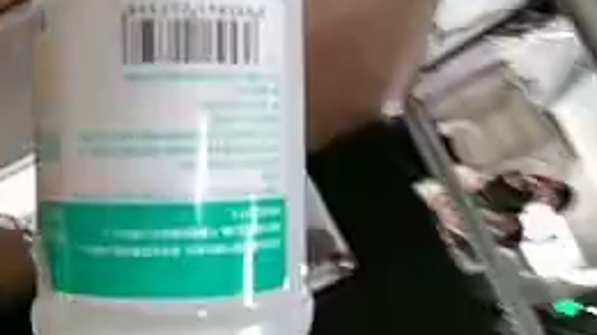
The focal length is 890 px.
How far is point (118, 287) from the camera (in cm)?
12.5
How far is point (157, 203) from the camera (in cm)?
12.4
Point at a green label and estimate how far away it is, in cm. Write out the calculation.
Location: (111, 248)
Edges: (45, 252), (286, 246)
Size in pixels = sqrt((286 - 45)**2 + (252 - 246)**2) = 241 px
Real size ~ 3.6 cm
Depth = focal length * real size / size in pixels = 890 * 3.6 / 241 = 13.3 cm
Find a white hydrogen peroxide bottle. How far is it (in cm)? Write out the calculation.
Location: (171, 310)
Edges: (36, 250), (303, 247)
Size in pixels = sqrt((303 - 36)**2 + (250 - 247)**2) = 267 px
Real size ~ 4.0 cm
Depth = focal length * real size / size in pixels = 890 * 4.0 / 267 = 13.3 cm
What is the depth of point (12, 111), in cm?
63.9
